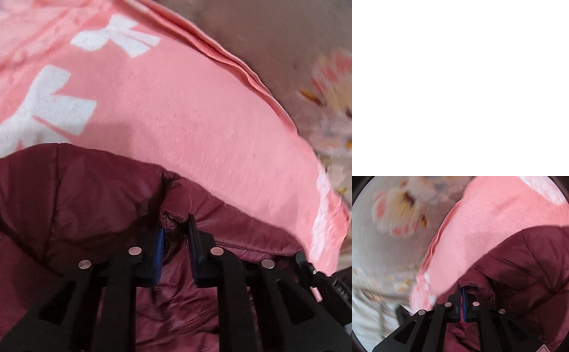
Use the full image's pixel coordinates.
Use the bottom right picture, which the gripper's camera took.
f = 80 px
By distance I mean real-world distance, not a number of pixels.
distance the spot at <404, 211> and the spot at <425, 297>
42.2 cm

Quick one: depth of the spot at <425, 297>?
41.9 cm

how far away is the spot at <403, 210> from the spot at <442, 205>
13.5 cm

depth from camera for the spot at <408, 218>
20.0 cm

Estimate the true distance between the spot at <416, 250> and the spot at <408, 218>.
16.3 cm

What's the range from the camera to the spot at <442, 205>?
23.1 cm

